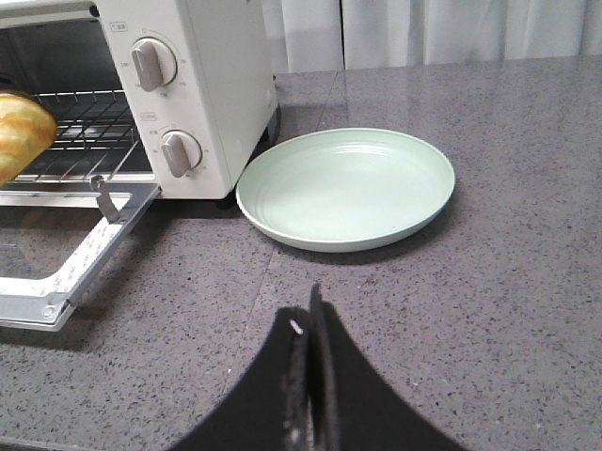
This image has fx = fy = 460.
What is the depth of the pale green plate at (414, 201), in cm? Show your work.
Actual size ≈ 18.8 cm
Edge pixels: (235, 190), (453, 190)
Apparent size = 453 − 235 = 218 px
Depth = focal length × actual size / apparent size = 460 × 18.8 / 218 = 39.7 cm
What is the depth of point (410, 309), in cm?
32.0
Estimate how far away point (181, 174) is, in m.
0.386
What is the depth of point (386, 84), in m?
0.671
